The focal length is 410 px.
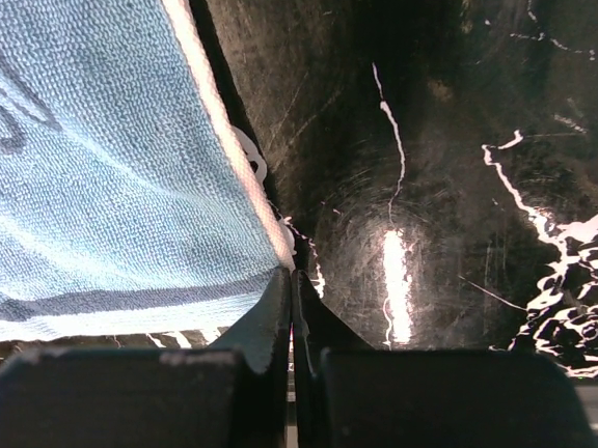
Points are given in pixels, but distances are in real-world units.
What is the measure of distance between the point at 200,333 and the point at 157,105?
4.25 inches

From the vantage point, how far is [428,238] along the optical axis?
138 millimetres

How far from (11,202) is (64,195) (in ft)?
0.06

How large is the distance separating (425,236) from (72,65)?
11.7 cm

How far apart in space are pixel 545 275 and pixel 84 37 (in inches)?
6.36

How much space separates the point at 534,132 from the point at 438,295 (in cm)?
6.9

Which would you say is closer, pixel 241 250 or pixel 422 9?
pixel 422 9

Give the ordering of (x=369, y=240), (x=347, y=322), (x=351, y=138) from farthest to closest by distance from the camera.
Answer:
(x=347, y=322)
(x=369, y=240)
(x=351, y=138)

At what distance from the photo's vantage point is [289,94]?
11.3 centimetres

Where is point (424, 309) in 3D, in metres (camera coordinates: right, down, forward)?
(0.049, 0.034, 0.161)

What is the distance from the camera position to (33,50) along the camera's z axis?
0.344 ft

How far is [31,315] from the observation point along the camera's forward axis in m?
0.17

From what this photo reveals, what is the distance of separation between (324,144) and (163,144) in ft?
0.16

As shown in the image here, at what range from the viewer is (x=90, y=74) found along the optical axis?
10.8 centimetres

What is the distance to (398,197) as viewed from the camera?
13.0 centimetres

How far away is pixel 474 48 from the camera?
0.10 meters

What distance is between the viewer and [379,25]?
0.10 meters

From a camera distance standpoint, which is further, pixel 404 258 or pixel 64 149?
pixel 404 258

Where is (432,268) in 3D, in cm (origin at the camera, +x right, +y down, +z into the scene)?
(4.8, 1.6, 14.7)

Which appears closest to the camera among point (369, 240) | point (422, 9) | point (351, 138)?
point (422, 9)

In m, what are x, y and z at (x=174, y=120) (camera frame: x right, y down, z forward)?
(-0.035, -0.029, 0.116)

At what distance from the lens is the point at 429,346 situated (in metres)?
0.17
